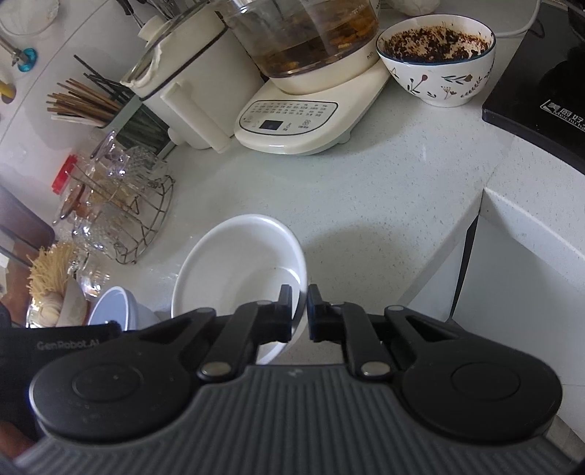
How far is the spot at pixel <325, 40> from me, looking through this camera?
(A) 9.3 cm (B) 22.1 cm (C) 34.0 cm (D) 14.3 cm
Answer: B
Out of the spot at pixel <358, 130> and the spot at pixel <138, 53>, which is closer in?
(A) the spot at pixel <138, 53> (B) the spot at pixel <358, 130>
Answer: B
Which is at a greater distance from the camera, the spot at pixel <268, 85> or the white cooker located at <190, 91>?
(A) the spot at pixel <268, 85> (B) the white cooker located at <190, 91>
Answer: A
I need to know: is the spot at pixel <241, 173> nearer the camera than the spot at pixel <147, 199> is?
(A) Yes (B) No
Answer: A
